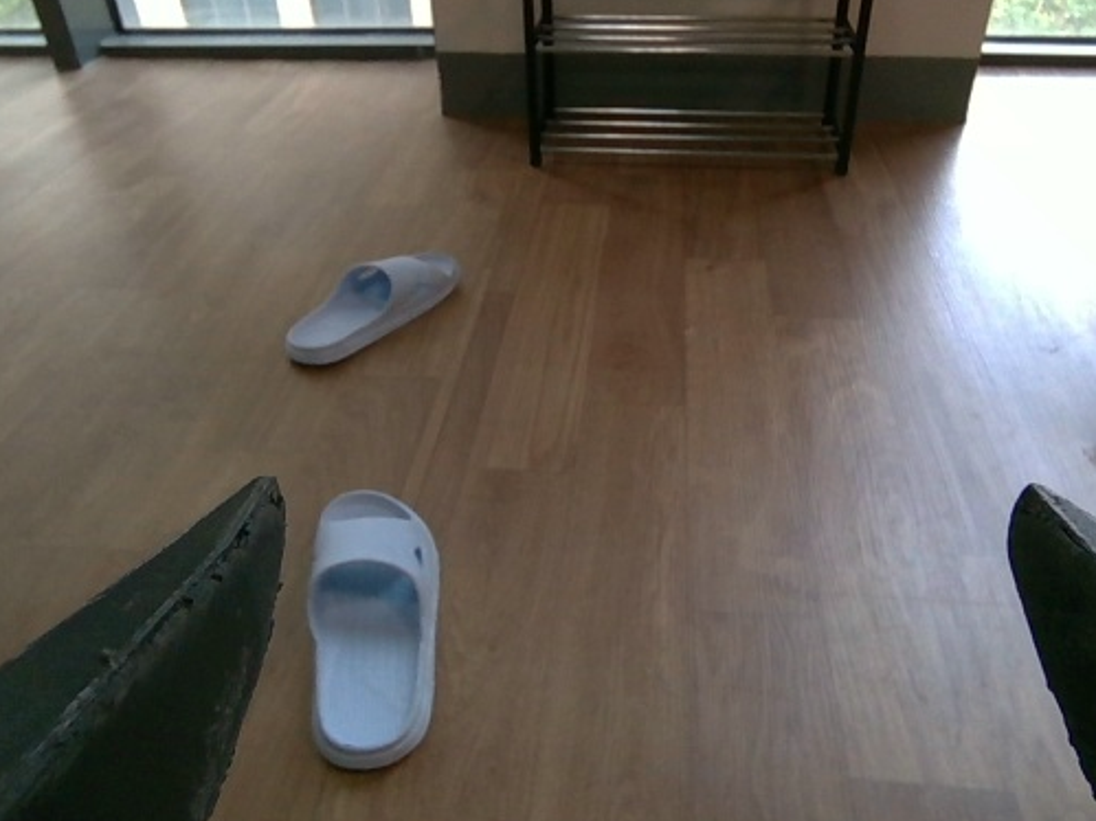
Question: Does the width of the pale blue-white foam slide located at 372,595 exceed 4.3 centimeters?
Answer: yep

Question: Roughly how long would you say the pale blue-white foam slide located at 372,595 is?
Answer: approx. 21.6 centimeters

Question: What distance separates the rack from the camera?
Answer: approx. 158.1 centimeters

